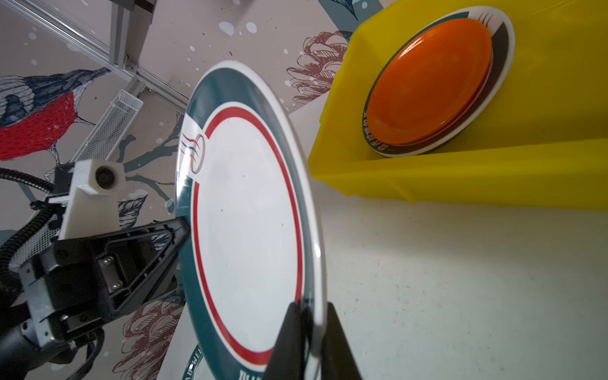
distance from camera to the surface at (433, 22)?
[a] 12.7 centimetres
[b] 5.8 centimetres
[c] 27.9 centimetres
[c] 27.9 centimetres

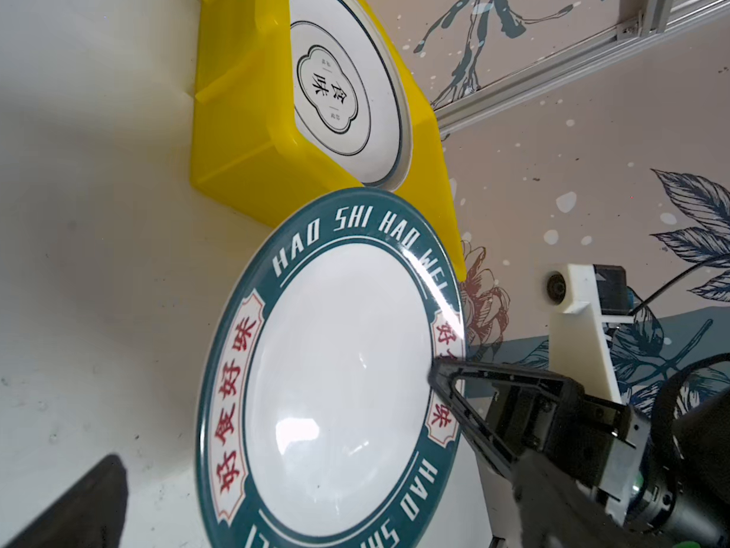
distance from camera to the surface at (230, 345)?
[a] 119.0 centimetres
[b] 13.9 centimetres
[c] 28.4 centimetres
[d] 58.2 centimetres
[b] 13.9 centimetres

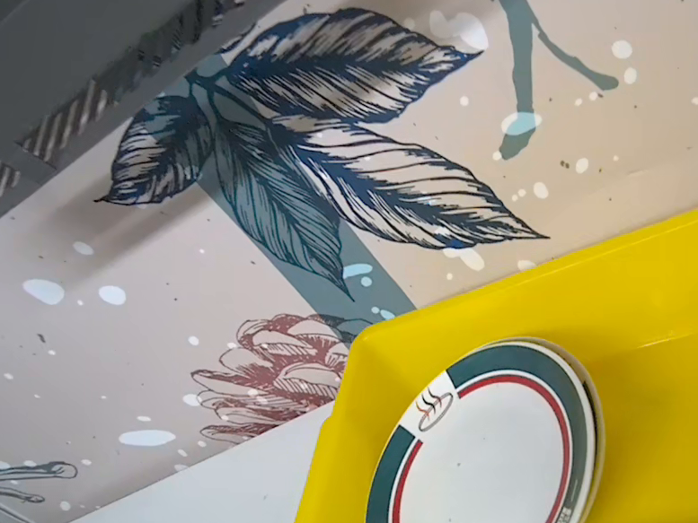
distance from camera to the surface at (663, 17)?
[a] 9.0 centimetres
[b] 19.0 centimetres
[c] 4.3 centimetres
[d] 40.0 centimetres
[d] 40.0 centimetres

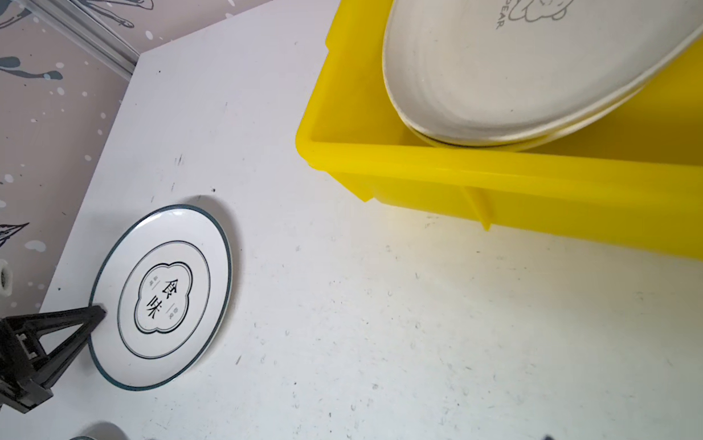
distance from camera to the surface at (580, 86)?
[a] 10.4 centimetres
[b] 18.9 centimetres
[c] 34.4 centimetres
[b] 18.9 centimetres

